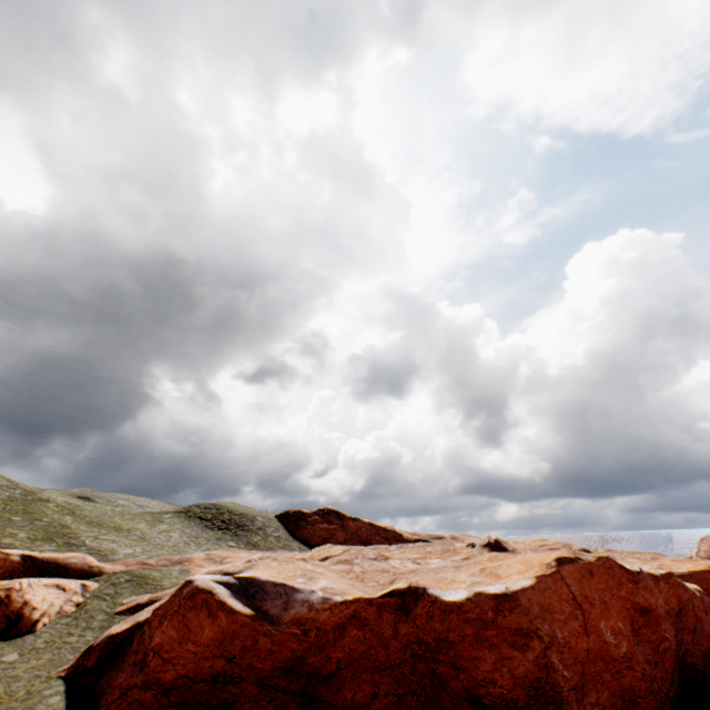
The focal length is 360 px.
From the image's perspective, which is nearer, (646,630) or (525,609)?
(525,609)

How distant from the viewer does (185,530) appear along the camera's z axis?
49.2 metres

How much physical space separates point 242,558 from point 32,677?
900 inches

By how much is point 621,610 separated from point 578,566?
3483 mm

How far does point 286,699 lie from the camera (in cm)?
1703

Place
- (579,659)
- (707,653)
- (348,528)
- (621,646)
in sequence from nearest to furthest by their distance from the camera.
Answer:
(579,659)
(621,646)
(707,653)
(348,528)

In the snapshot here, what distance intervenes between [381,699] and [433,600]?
5.24 metres

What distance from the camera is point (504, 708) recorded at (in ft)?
54.0

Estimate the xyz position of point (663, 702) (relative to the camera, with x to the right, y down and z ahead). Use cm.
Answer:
(1752, 1972, 2012)

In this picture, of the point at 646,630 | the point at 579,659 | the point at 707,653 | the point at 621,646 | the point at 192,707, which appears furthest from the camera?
the point at 707,653

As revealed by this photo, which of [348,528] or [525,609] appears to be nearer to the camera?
[525,609]

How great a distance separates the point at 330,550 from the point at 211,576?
540 inches

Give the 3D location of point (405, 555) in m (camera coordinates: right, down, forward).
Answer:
(6.14, 24.34, 43.16)

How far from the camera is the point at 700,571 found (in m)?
35.3

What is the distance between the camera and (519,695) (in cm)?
1647

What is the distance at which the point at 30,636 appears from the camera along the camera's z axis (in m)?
20.3

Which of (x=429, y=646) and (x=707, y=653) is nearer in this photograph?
(x=429, y=646)

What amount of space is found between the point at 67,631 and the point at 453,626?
74.2 ft

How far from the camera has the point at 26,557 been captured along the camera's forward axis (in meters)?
25.8

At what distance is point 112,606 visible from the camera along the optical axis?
24.7 metres

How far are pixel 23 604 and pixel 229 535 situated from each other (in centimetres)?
3211

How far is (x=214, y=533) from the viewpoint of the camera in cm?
5088

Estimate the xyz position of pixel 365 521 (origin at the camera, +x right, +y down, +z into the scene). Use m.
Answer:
(1.85, 29.31, 62.31)
